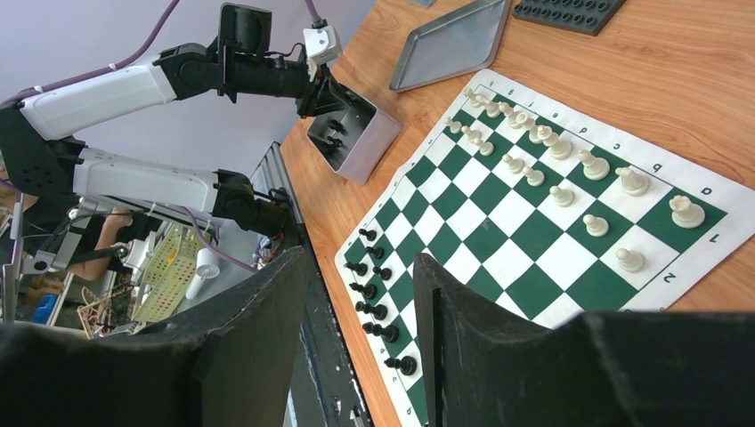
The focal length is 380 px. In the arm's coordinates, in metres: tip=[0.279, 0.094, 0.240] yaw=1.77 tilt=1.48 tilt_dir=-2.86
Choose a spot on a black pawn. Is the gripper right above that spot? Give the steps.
Black pawn: pixel (378, 310)
Going straight down, the gripper lands at: (578, 351)
Gap right in the image ≈ -0.206 m
Gap up in the image ≈ 0.078 m
Image right, in the arm's axes = (cos(yaw), sin(yaw)) = (cos(1.77), sin(1.77)) = (-0.198, 0.980)
Image up, in the arm's axes = (-sin(yaw), cos(yaw)) = (-0.980, -0.198)
Move = gap right × image right + gap up × image up = -0.206 × (-0.198, 0.980) + 0.078 × (-0.980, -0.198) = (-0.036, -0.217) m
Goal = tip + move = (0.279, 0.094) + (-0.036, -0.217) = (0.243, -0.123) m
Distance to move = √((-0.036)² + (-0.217)²) = 0.220 m
Lined up (within 0.02 m)? 0.220 ≥ 0.02, so no
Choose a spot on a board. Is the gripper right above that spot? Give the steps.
Board: pixel (459, 211)
Going straight down, the gripper lands at: (578, 351)
Gap right in the image ≈ -0.084 m
Gap up in the image ≈ 0.164 m
Image right, in the arm's axes = (cos(yaw), sin(yaw)) = (cos(1.77), sin(1.77)) = (-0.198, 0.980)
Image up, in the arm's axes = (-sin(yaw), cos(yaw)) = (-0.980, -0.198)
Move = gap right × image right + gap up × image up = -0.084 × (-0.198, 0.980) + 0.164 × (-0.980, -0.198) = (-0.144, -0.115) m
Goal = tip + move = (0.279, 0.094) + (-0.144, -0.115) = (0.135, -0.021) m
Distance to move = √((-0.144)² + (-0.115)²) = 0.184 m
Lined up (within 0.02 m)? 0.184 ≥ 0.02, so no
